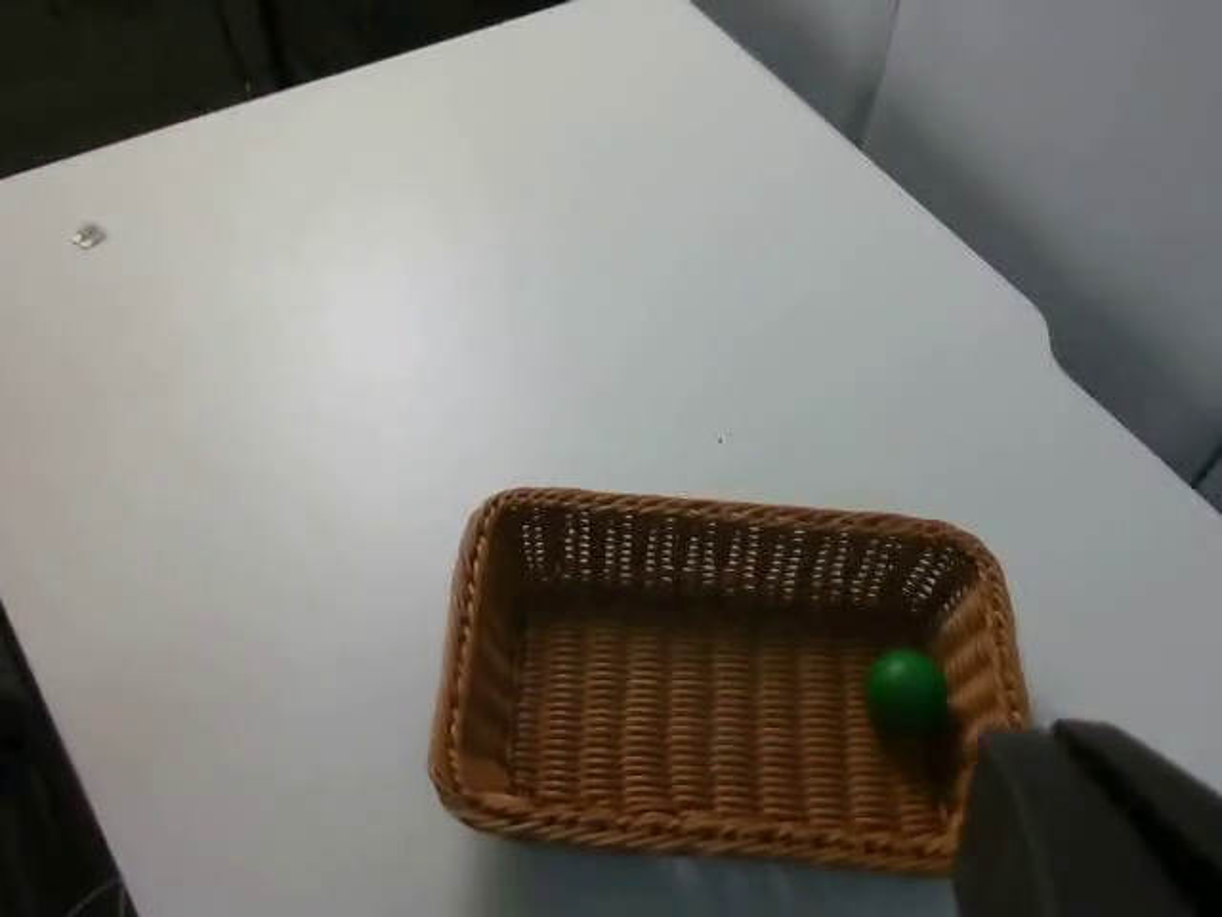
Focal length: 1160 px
Input: What's the range from the camera to the ball? Give it in cm. Reply in plain English.
Output: Roughly 62.2 cm.
Input: how long the whole basket in real life
Give it in cm. Reply in plain English.
Output: I'd guess 29.1 cm.
